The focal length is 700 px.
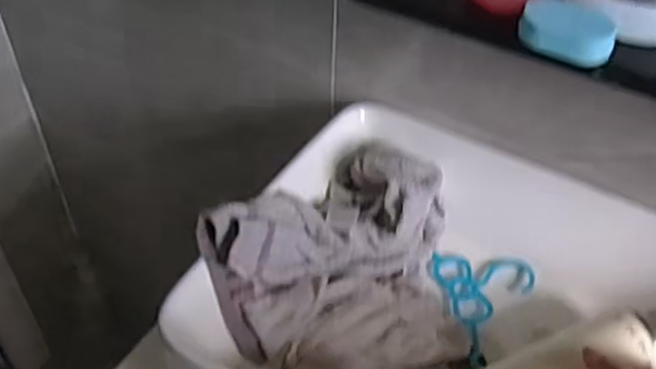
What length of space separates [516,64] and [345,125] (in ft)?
0.64

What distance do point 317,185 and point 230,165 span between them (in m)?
0.66

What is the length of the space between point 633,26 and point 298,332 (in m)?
0.39

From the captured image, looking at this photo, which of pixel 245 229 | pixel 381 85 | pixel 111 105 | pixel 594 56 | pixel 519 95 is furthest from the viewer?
pixel 111 105

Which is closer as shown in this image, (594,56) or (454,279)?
(594,56)

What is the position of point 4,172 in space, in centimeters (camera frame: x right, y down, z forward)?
(-56.9, -2.1, 125.2)

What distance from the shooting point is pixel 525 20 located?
515 mm

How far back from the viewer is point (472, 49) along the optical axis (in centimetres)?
69.1

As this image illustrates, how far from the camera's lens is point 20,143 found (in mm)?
1257

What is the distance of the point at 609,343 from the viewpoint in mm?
624

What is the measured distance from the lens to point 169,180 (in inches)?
55.22

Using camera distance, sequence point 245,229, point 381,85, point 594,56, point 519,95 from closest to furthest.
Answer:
point 594,56
point 245,229
point 519,95
point 381,85

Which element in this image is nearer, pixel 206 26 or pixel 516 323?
pixel 516 323

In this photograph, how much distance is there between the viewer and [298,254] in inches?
27.69

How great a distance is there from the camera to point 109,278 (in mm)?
1472

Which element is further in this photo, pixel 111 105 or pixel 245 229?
pixel 111 105

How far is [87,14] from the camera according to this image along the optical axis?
43.86 inches

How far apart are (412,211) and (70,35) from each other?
2.504 feet

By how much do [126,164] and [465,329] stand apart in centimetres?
87.1

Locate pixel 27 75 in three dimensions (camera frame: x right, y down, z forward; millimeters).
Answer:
(-508, -184, 1203)

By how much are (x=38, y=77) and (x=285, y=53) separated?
0.57m

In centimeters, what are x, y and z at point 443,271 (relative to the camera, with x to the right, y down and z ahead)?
(12.6, 9.5, 76.3)

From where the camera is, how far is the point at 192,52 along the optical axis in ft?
3.09
